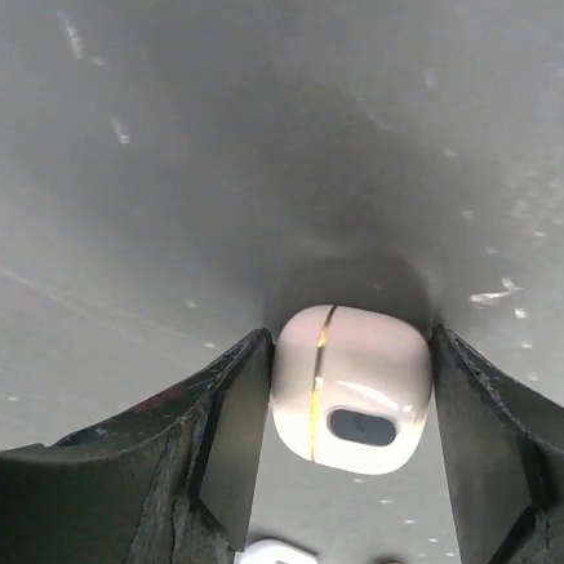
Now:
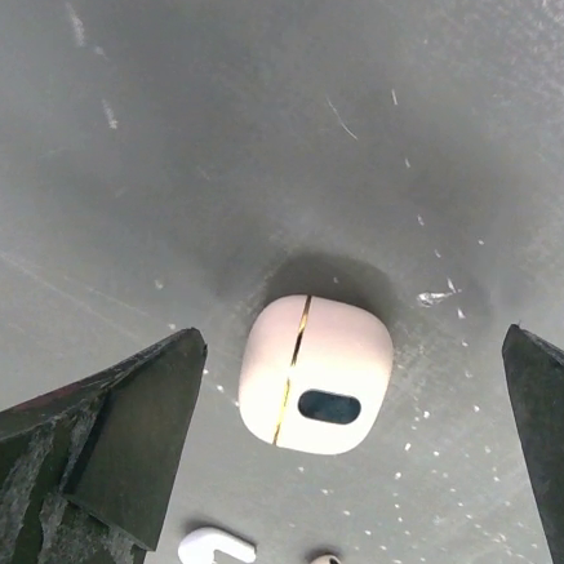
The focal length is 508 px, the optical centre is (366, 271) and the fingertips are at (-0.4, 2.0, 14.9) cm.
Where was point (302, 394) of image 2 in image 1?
[330, 412]
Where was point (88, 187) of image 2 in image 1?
[108, 209]
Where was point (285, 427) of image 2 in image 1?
[318, 446]
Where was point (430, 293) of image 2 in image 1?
[483, 294]
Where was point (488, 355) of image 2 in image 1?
[553, 356]
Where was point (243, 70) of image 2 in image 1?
[255, 65]
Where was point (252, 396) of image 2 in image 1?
[285, 413]
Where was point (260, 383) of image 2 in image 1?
[293, 404]
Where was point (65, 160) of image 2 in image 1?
[80, 182]
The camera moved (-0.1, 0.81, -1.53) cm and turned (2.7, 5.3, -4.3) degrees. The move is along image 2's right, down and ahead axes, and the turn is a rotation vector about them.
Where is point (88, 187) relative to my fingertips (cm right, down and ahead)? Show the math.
In image 1: (108, 209)
Lens distortion: small
Corrected for the turn = (108, 209) rotated by (-2.7, -5.3, 4.3) degrees = (52, 209)
Shift in x = 52 - 88 = -36 px
Pixels from centre = 52 - 366 = -314 px
Depth = (focal length · move right - pixels from centre · move ahead) / shift = (508 · (-0.1) - (-314) · (-1.53)) / (-36) = (-50.8 - 480.42) / (-36) = -531.22 / (-36) = 14.8 cm
Right of the camera = (x - centre x) · depth / focal length = (88 - 366) · 14.8 / 508 = -8.1 cm
Down from the camera = (y - centre y) · depth / focal length = (187 - 271) · 14.8 / 508 = -2.4 cm
From the fingertips = (right, down, depth) - fingertips = (-8.1, -2.4, 14.8) - (-0.4, 2.0, 14.9) = (-7.7, -4.4, -0.1) cm
Is that point where the fingertips would close? no
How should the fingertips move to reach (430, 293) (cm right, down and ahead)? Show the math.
In image 1: (483, 294)
Lens distortion: small
Corrected for the turn = (483, 294) rotated by (-2.7, -5.3, 4.3) degrees = (432, 324)
Shift in y = 324 - 293 = 31 px
Pixels from centre = 324 - 271 = 53 px
Depth = (focal length · move down - pixels from centre · move ahead) / shift = (508 · 0.81 - 53 · (-1.53)) / 31 = (411.48 - (-81.09)) / 31 = 492.57 / 31 = 15.9 cm
Right of the camera = (x - centre x) · depth / focal length = (430 - 366) · 15.9 / 508 = 2.0 cm
Down from the camera = (y - centre y) · depth / focal length = (293 - 271) · 15.9 / 508 = 0.7 cm
From the fingertips = (right, down, depth) - fingertips = (2.0, 0.7, 15.9) - (-0.4, 2.0, 14.9) = (2.4, -1.3, 1.0) cm
Is that point where the fingertips would close? no
